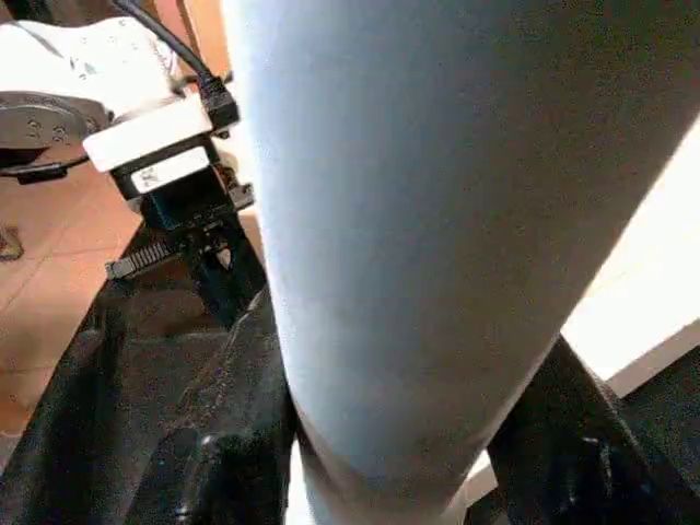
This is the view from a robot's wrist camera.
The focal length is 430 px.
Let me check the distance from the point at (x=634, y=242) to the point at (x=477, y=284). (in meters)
~0.262 meters

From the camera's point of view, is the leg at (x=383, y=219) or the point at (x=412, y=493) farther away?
the point at (x=412, y=493)

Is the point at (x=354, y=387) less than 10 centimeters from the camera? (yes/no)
yes

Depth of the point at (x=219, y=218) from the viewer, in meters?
~0.247 meters

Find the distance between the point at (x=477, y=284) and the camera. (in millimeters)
~49 millimeters

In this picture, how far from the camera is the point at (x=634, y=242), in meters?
~0.257 meters

